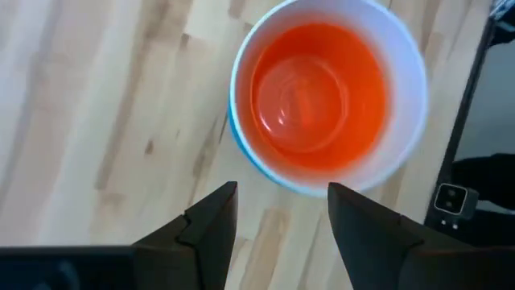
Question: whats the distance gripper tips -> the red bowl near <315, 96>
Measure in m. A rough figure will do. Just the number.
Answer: 0.16

